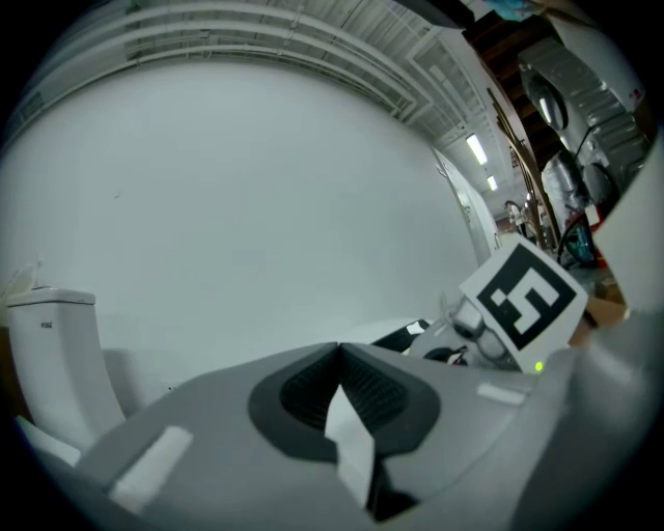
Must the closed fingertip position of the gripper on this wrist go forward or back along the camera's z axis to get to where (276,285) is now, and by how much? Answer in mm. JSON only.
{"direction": "forward", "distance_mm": 326}

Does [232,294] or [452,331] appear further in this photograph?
[232,294]

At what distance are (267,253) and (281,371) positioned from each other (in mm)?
432

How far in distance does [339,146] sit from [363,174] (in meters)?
0.21

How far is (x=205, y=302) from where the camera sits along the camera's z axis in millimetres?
338

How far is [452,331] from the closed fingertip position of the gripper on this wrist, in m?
0.10

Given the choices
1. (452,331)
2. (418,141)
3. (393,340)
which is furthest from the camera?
(418,141)

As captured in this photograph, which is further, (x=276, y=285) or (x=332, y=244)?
(x=332, y=244)

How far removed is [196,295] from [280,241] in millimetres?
288

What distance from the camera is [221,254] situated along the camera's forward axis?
384 mm

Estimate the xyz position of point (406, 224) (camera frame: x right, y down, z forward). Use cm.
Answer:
(40.8, -23.7, 84.1)

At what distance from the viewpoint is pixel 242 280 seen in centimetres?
39.8

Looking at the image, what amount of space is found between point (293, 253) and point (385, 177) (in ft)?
2.56

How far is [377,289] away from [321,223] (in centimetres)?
34.0

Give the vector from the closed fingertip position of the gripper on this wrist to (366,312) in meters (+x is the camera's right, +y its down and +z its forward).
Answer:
(0.108, 0.122, 0.450)

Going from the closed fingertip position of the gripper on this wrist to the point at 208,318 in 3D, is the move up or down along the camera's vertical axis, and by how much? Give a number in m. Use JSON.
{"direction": "down", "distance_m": 0.087}

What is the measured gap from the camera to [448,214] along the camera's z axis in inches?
51.53

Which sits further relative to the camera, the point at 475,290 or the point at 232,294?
the point at 232,294

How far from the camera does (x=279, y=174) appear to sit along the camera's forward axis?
528mm

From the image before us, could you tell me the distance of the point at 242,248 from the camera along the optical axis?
415 millimetres

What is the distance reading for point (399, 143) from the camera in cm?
121.4

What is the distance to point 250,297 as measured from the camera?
397 mm

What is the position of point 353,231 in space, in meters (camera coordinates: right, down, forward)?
(0.073, -0.138, 0.625)

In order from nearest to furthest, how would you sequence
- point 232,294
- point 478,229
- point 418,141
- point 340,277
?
point 232,294, point 340,277, point 418,141, point 478,229

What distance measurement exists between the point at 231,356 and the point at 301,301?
0.822 feet

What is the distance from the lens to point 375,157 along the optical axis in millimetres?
889

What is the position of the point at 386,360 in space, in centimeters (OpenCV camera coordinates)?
(2.7, 5.1, 7.4)
